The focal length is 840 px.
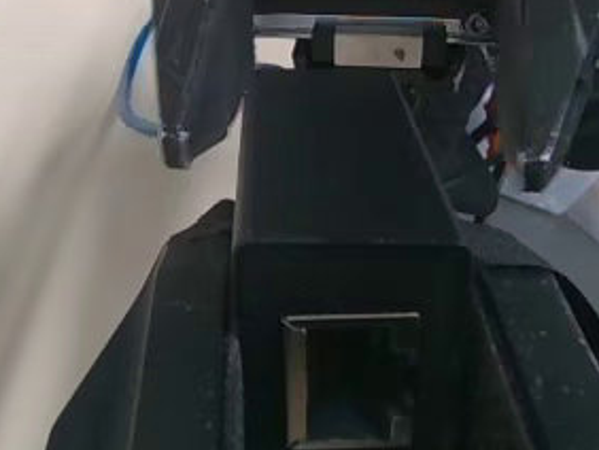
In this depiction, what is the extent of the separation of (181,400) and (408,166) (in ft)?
0.121

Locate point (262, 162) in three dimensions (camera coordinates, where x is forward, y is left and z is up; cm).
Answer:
(8.6, 0.4, 0.7)

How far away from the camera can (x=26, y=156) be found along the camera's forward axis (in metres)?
0.307

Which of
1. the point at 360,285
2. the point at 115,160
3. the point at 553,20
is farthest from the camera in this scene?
the point at 115,160

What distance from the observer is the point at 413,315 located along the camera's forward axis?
0.238 ft

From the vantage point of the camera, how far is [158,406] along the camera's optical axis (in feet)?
0.205

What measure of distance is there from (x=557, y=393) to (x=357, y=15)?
0.445ft

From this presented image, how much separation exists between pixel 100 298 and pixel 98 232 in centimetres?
3.3

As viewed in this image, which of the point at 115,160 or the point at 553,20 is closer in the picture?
the point at 553,20

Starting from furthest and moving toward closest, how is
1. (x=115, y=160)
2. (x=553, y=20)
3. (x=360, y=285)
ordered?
1. (x=115, y=160)
2. (x=553, y=20)
3. (x=360, y=285)

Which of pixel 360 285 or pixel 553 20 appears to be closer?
pixel 360 285

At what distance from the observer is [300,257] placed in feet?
0.235

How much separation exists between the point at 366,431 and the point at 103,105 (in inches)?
12.09

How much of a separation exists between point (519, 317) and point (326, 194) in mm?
21

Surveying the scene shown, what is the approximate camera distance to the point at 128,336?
0.242 feet

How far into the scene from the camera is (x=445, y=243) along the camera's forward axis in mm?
72

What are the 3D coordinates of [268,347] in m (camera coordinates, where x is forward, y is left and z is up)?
(0.072, 0.003, -0.010)

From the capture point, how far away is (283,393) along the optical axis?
7.3 centimetres

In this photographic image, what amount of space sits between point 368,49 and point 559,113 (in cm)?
8.1

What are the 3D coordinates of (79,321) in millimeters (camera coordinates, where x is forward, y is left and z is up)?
(260, 68, -30)

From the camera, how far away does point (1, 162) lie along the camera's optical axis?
297mm

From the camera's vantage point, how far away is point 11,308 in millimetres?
250
